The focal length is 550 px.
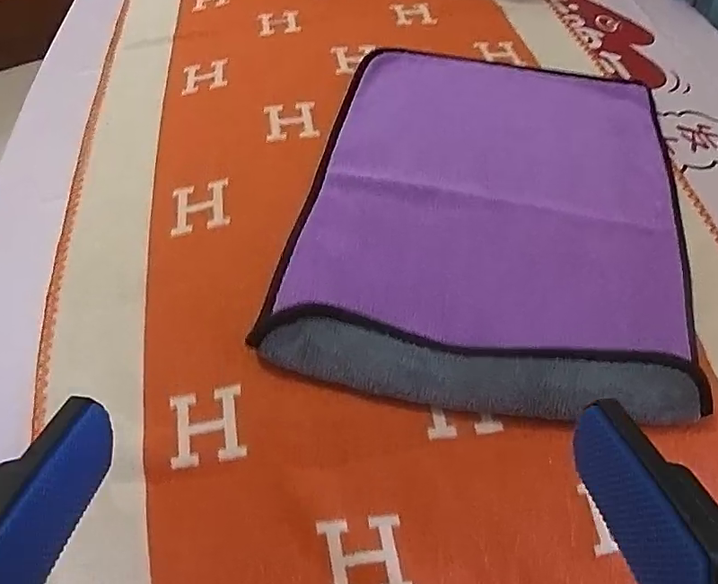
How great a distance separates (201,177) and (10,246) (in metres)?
0.172

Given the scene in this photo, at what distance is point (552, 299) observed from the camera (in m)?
0.355

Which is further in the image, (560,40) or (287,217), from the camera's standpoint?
(560,40)

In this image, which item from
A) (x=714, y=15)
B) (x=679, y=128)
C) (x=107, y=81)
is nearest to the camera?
(x=679, y=128)

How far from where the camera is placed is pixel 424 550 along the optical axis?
275mm

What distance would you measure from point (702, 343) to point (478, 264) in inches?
6.92

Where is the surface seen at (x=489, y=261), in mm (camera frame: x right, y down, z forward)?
(90, -20, 372)

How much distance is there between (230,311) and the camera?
0.357 meters

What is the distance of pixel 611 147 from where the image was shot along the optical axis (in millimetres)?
433

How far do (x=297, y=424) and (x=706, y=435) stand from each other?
0.264 meters

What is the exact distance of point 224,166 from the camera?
428mm

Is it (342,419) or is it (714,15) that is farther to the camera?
(714,15)

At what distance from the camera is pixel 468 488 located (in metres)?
0.293

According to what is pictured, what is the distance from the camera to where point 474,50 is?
0.518 meters

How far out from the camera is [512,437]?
309 millimetres

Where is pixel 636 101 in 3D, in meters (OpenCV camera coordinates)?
(0.273, -0.178, 0.466)

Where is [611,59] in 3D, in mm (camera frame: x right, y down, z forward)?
(281, -248, 523)

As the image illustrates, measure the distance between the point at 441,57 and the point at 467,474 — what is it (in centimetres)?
38.7

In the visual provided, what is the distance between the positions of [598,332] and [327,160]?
0.787 feet

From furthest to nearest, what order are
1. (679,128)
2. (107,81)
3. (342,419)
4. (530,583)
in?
1. (107,81)
2. (679,128)
3. (342,419)
4. (530,583)

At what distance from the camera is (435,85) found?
1.558 feet

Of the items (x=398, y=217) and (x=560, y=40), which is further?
(x=560, y=40)

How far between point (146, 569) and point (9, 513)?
236 mm
